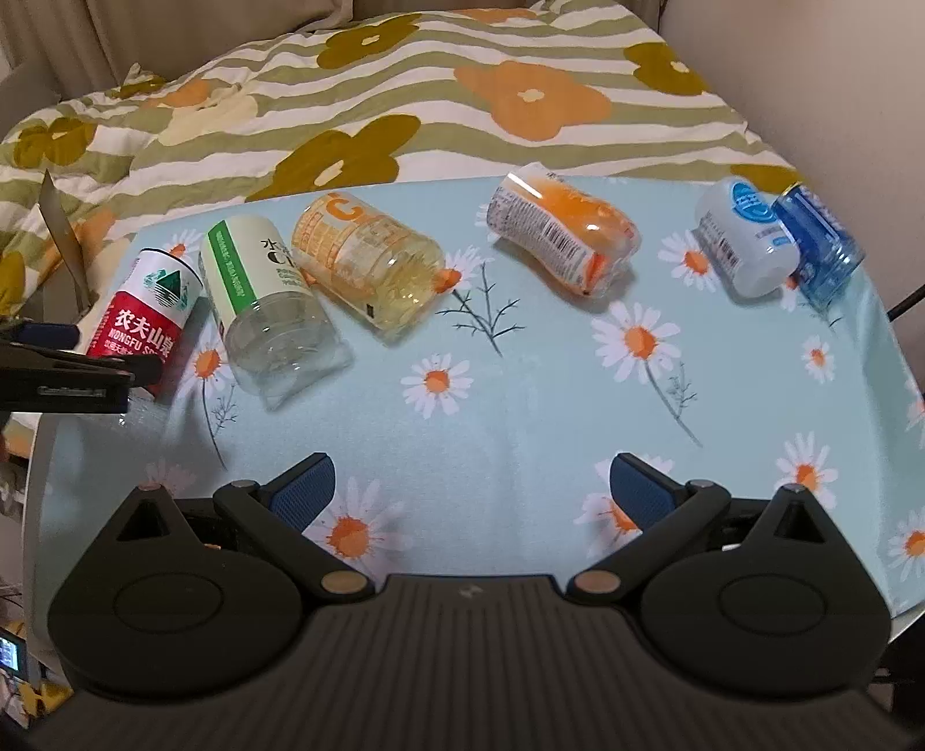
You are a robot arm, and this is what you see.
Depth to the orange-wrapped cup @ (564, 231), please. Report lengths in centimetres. 24.0 cm
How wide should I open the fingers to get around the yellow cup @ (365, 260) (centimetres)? 5.9 cm
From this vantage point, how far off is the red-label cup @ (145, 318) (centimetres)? 21.6 cm
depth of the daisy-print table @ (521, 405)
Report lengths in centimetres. 24.5 cm
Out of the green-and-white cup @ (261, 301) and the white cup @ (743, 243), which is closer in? The green-and-white cup
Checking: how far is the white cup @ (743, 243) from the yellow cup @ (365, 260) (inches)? 9.8 in
